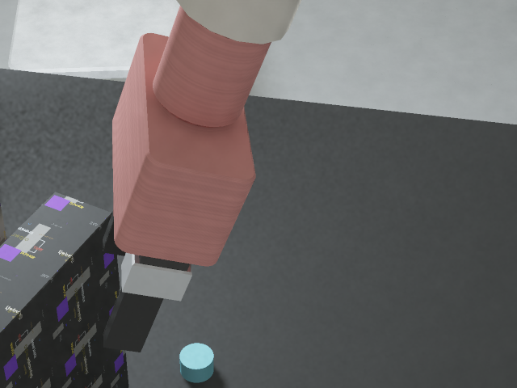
How far is the cap located at (196,362) located from the surface at (152,331)? -> About 76 millimeters.
Please report the distance between the lens and the cap located at (196,362). -> About 983 millimeters.
Looking at this photo, what's the depth of the surface at (485,212)? -> About 1186 millimeters.
Assess if the surface at (290,33) is at a larger distance from the camera than the surface at (494,196). True or false? -> True.
Find the depth of the surface at (332,99). -> About 2919 millimeters.
